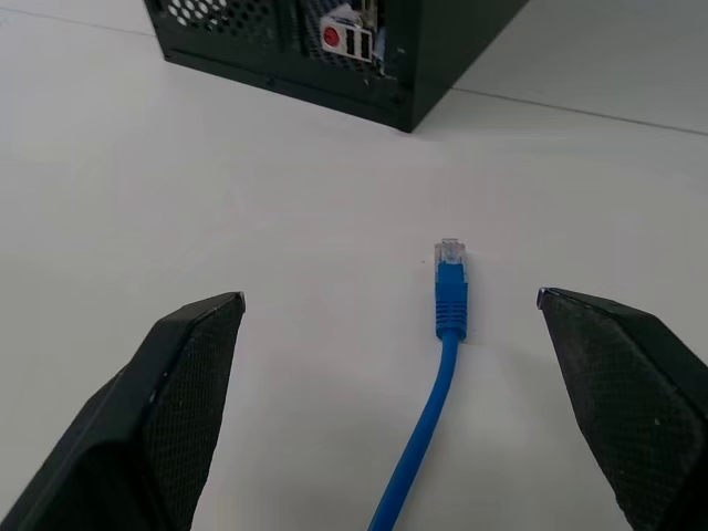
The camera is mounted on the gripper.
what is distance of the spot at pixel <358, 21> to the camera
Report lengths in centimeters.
Maybe 20.1 cm.
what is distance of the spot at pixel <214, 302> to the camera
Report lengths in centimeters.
Maybe 9.1 cm.
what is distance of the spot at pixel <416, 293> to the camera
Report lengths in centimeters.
Maybe 15.7 cm.
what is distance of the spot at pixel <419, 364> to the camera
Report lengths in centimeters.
Maybe 13.9 cm.
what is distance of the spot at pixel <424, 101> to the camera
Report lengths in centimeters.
Maybe 22.8 cm.
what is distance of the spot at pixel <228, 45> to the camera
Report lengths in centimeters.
Maybe 25.2 cm.
